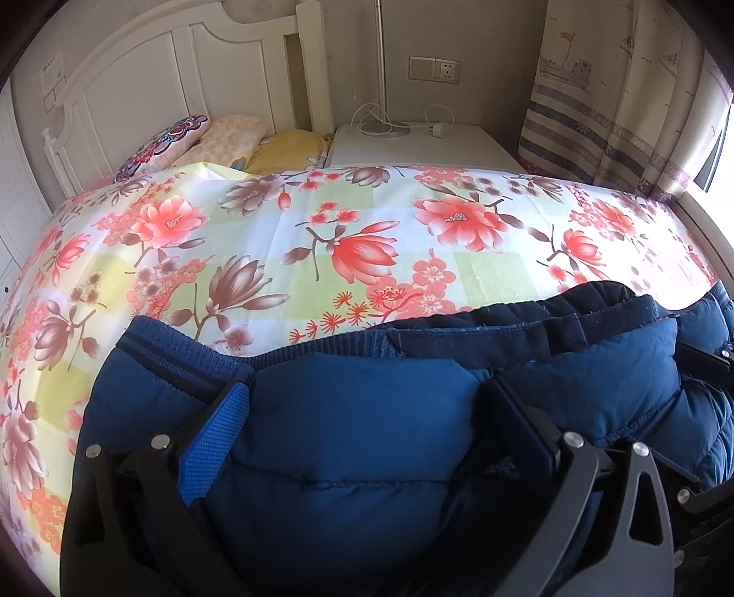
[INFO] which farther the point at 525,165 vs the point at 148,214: the point at 525,165
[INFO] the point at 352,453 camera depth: 8.0 cm
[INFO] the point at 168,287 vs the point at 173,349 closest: the point at 173,349
